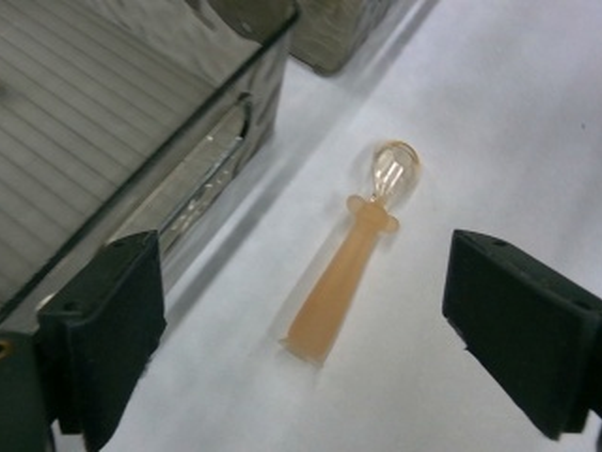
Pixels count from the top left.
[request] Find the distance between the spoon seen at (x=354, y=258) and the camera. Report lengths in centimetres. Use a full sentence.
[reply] The spoon seen at (x=354, y=258) appears at a camera distance of 19.0 cm.
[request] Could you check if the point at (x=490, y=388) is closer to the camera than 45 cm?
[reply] Yes.
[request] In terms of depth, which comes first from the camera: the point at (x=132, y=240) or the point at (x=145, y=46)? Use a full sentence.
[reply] Looking at the point at (x=132, y=240) and the point at (x=145, y=46), what sits nearer the lens is the point at (x=132, y=240).
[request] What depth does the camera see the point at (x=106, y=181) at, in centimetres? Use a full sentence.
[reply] The estimated depth of the point at (x=106, y=181) from the camera is 19.3 cm.
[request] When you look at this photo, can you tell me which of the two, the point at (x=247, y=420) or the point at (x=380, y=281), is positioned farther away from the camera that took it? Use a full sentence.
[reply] In terms of distance to the camera, between the point at (x=247, y=420) and the point at (x=380, y=281) the larger belongs to the point at (x=380, y=281).
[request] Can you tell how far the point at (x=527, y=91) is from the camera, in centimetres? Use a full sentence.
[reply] The photo places the point at (x=527, y=91) at a depth of 26.1 cm.
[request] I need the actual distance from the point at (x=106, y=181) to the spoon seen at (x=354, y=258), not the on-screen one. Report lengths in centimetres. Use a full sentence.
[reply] The 3D distance between the point at (x=106, y=181) and the spoon seen at (x=354, y=258) comes to 12.5 cm.
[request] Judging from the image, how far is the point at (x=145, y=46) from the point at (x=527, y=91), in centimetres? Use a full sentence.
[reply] The Euclidean distance from the point at (x=145, y=46) to the point at (x=527, y=91) measures 23.2 cm.
